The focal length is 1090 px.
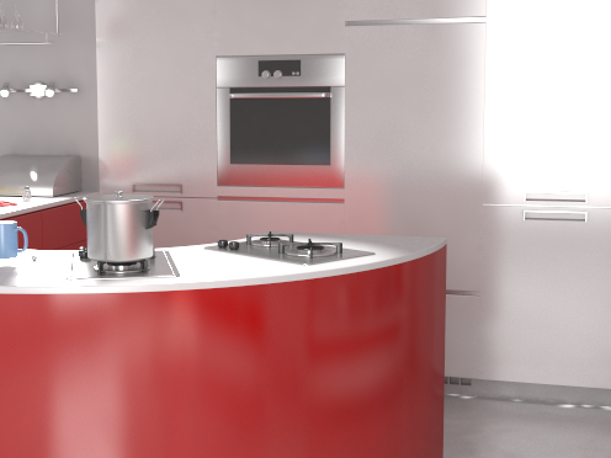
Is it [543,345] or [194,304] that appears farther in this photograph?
[543,345]

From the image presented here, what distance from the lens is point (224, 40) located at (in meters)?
4.96

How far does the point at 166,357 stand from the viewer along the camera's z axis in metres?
2.80

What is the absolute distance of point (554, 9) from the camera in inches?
182

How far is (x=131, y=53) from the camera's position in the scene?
16.7 feet

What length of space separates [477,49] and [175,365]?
2.44 meters

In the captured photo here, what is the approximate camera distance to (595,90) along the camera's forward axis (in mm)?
4617

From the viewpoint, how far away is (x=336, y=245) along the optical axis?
10.6 feet

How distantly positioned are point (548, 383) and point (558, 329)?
0.24 m

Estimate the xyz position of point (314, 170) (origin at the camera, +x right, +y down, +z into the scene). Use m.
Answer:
(0.04, -0.26, 4.94)

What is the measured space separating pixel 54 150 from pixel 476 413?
2.32 meters

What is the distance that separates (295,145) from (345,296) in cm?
199

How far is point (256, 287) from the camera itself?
9.43 feet

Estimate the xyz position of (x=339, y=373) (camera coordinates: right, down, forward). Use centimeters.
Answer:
(9, 40, 306)

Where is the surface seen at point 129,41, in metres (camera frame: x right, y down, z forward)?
(-0.82, -0.88, 5.07)

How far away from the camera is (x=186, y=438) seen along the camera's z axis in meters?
2.84

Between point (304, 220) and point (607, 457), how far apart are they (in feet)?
5.38

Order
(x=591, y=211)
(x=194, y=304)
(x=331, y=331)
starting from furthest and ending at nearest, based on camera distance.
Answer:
1. (x=591, y=211)
2. (x=331, y=331)
3. (x=194, y=304)

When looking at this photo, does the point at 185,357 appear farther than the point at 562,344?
No

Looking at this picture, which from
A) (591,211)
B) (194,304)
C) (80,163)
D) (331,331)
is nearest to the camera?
(194,304)

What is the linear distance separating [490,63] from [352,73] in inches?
23.2

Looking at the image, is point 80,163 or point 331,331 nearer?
point 331,331

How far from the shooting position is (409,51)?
15.7 ft
